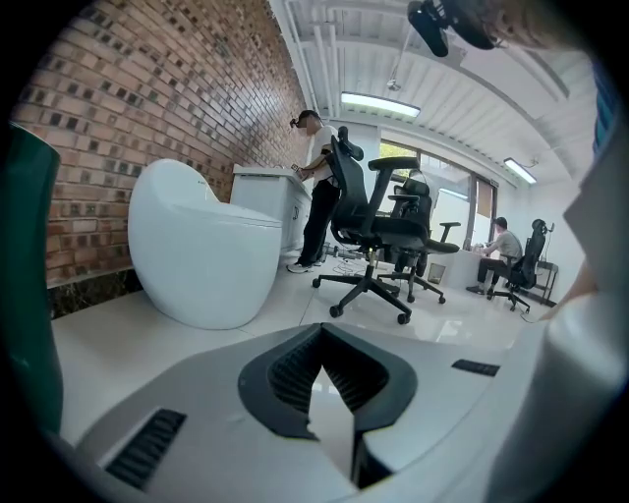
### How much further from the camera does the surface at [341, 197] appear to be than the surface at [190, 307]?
17.3 in

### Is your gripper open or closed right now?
It looks open.

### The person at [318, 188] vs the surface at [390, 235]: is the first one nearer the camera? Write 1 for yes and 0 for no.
0

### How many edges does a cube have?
Twelve edges.

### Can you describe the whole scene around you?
I see a bright room with a brick wall on the left, a glossy light floor and ceiling lights. A smooth white rounded fixture that looks like a toilet stands by the wall, with black office chairs to its right. One person in a cap stands at a white cabinet, and another sits farther back near the windows.

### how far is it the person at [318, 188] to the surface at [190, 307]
46.1 in

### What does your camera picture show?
It shows a wide-angle view of an office-like room with a brick wall, a white toilet-like fixture, black wheeled chairs and people working, with a gripper's dark fingers in the foreground.

